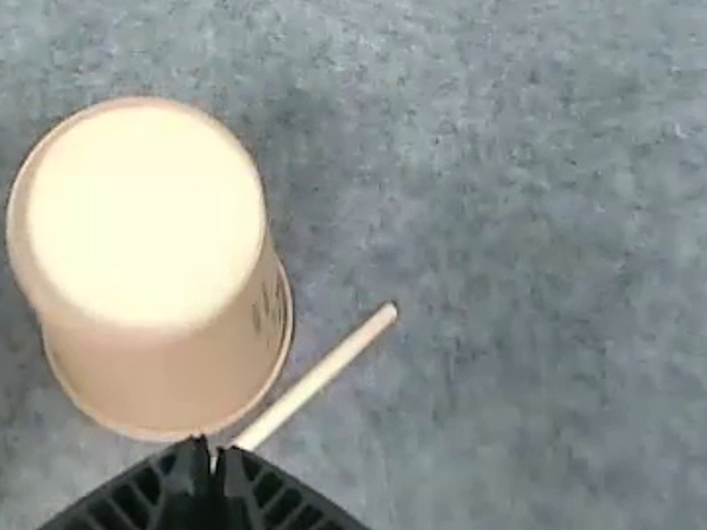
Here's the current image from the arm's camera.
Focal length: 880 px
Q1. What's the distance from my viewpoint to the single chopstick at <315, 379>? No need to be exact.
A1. The depth is 10in.

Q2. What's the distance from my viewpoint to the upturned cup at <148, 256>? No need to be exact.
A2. The depth is 7in.

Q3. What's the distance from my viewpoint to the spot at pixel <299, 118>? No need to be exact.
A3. The depth is 11in.

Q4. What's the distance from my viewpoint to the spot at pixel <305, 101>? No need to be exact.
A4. The depth is 11in.

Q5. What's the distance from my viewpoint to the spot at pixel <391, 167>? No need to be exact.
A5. The depth is 11in.

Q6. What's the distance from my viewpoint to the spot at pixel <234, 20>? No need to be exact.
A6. The depth is 12in.

